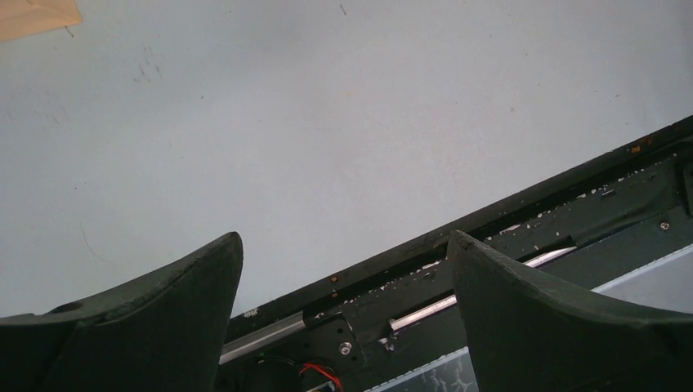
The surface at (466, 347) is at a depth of 0.417 meters.
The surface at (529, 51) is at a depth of 0.349 meters.
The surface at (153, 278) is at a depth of 0.094 meters.
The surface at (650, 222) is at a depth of 0.404 meters.
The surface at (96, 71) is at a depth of 0.309 meters.
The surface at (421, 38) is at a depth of 0.335 meters.
